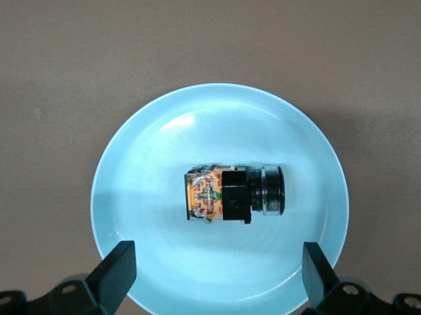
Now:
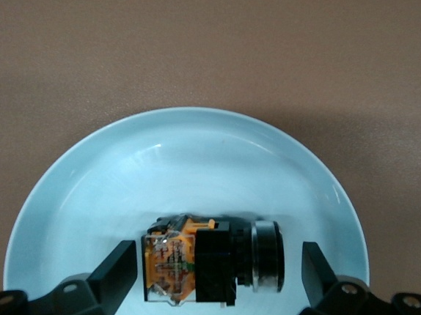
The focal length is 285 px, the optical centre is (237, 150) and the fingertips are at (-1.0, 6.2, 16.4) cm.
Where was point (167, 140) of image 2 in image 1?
[198, 109]
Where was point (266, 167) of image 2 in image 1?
[273, 129]
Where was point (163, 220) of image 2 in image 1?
[197, 167]
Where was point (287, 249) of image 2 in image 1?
[287, 185]
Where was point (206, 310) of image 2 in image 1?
[230, 226]
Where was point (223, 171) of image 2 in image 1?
[240, 131]
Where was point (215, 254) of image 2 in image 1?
[236, 186]
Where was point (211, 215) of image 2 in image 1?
[231, 164]
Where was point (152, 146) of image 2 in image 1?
[187, 114]
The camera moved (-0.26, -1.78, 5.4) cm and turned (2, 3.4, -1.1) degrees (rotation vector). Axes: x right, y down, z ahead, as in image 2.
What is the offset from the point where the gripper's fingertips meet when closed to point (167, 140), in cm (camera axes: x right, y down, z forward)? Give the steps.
Match in image 1: (198, 109)
Lens distortion: small
Corrected for the turn = (198, 109) rotated by (-2, -3.4, 1.1) degrees = (182, 118)
Shift in y = 118 - 140 = -22 px
Pixels from centre = 118 - 150 = -32 px
Depth = (focal length * move down - pixels from centre * move ahead) / shift = (285 * (-1.78) - (-32) * 5.4) / (-22) = (-507.3 - (-172.8)) / (-22) = -334.5 / (-22) = 15.2 cm
Right of the camera = (x - centre x) * depth / focal length = (167 - 237) * 15.2 / 285 = -3.7 cm
Down from the camera = (y - centre y) * depth / focal length = (140 - 150) * 15.2 / 285 = -0.5 cm
From the fingertips = (right, down, depth) - fingertips = (-3.7, -0.5, 15.2) - (-1.0, 6.2, 16.4) = (-2.7, -6.7, -1.2) cm
If I closed now, would that point be between the fingertips? no
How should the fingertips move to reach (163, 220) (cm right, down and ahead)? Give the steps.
Match in image 1: (197, 167)
Lens distortion: small
Corrected for the turn = (197, 167) rotated by (-2, -3.4, 1.1) degrees = (179, 176)
Shift in y = 176 - 220 = -44 px
Pixels from centre = 176 - 150 = 26 px
Depth = (focal length * move down - pixels from centre * move ahead) / shift = (285 * (-1.78) - 26 * 5.4) / (-44) = (-507.3 - 140.4) / (-44) = -647.7 / (-44) = 14.7 cm
Right of the camera = (x - centre x) * depth / focal length = (163 - 237) * 14.7 / 285 = -3.8 cm
Down from the camera = (y - centre y) * depth / focal length = (220 - 150) * 14.7 / 285 = 3.6 cm
From the fingertips = (right, down, depth) - fingertips = (-3.8, 3.6, 14.7) - (-1.0, 6.2, 16.4) = (-2.8, -2.6, -1.7) cm
If I closed now, would that point be between the fingertips? no
